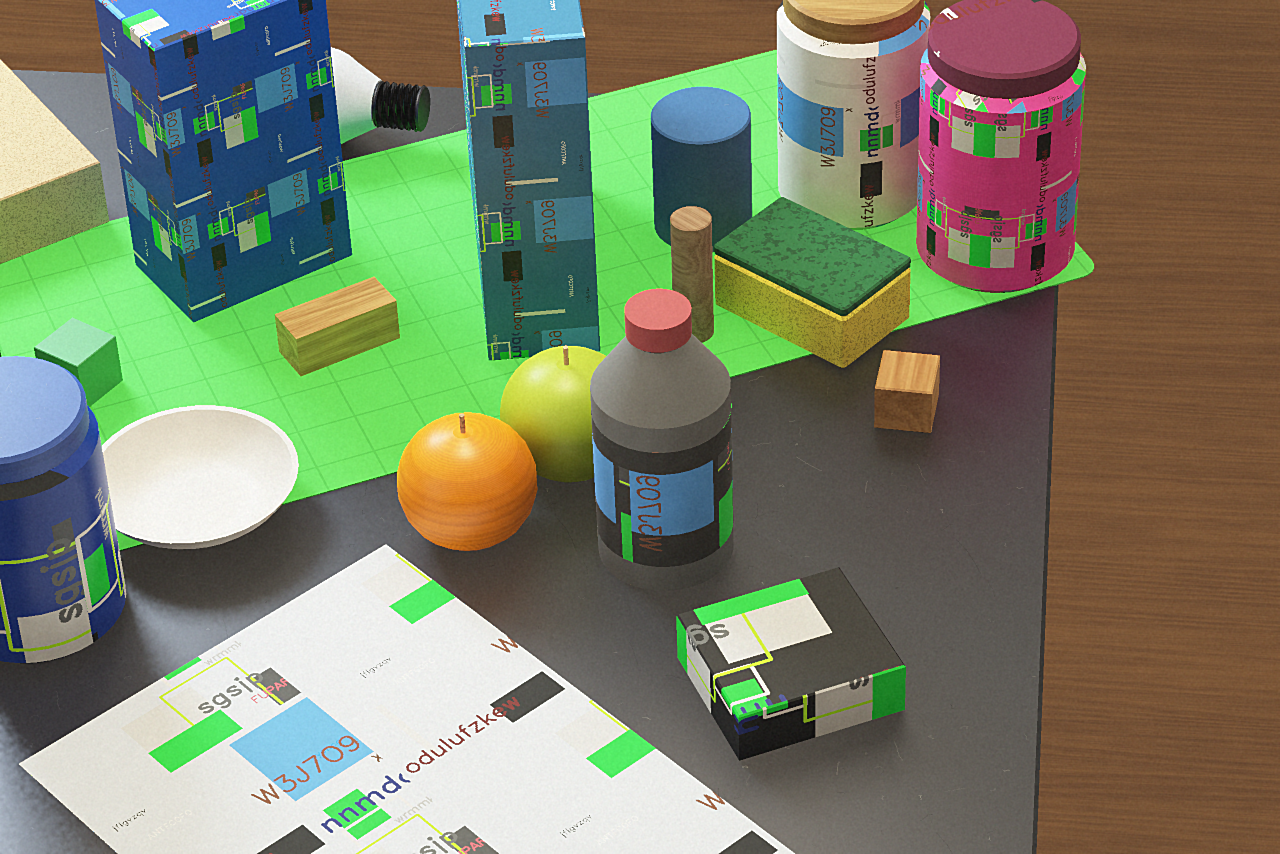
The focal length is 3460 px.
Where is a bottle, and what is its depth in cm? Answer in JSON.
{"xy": [662, 450], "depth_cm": 155.9}
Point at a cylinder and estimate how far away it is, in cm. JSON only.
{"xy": [702, 158], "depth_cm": 177.3}
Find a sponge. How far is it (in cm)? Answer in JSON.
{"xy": [812, 281], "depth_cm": 172.6}
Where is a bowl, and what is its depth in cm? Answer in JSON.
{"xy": [197, 475], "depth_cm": 168.0}
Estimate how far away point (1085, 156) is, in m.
3.081
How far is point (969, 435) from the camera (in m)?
1.693
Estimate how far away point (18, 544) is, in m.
1.534
